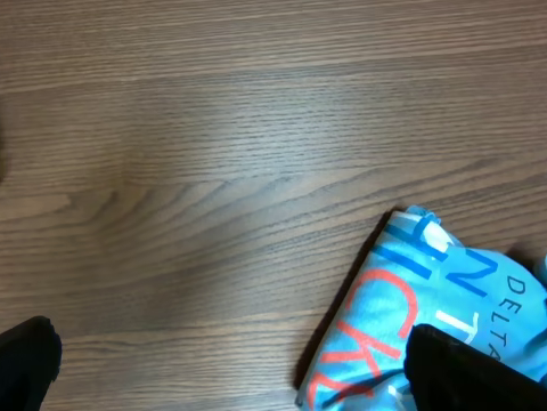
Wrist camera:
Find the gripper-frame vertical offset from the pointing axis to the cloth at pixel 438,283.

down by 4.4 inches

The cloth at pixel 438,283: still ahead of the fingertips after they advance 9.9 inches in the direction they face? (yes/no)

no

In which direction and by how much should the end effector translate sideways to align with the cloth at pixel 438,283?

right by 6.5 inches

